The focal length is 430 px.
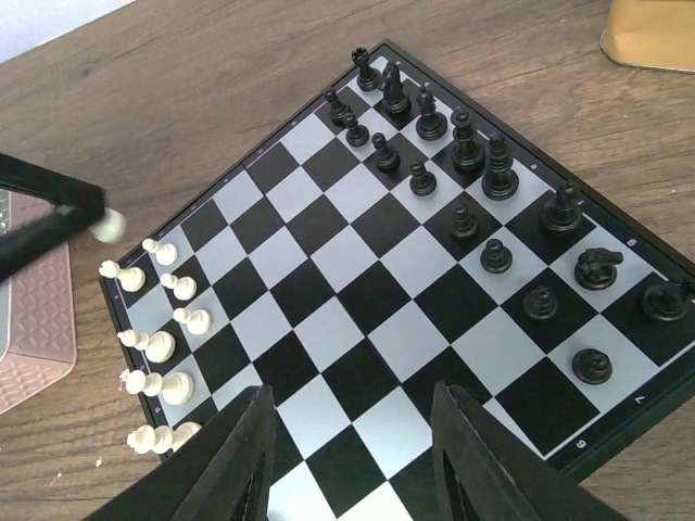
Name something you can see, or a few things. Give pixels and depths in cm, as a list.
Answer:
- pink-sided tin (32, 316): 30.4 cm
- black chessmen (466, 163): 24.2 cm

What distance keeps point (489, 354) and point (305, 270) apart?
11.5cm

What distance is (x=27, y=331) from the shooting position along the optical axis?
29.5 cm

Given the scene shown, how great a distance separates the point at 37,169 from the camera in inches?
6.18

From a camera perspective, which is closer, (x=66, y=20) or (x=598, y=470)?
(x=598, y=470)

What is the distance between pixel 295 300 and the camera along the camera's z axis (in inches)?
10.02

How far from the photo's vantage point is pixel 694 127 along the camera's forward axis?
0.751 ft

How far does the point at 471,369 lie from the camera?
207 mm

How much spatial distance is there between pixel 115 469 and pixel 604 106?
1.253 ft

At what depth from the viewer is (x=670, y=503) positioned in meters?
0.18

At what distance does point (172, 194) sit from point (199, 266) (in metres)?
0.10

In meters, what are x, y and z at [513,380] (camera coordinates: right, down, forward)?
(0.079, 0.057, 0.199)

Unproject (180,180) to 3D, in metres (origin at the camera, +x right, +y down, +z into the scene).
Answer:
(-0.138, -0.067, 0.354)

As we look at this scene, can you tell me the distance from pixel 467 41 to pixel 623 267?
19.8 cm

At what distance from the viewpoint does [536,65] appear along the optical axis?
277 mm

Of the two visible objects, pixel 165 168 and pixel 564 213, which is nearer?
pixel 564 213

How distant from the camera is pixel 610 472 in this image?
7.38 inches

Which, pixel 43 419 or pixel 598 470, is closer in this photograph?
pixel 598 470
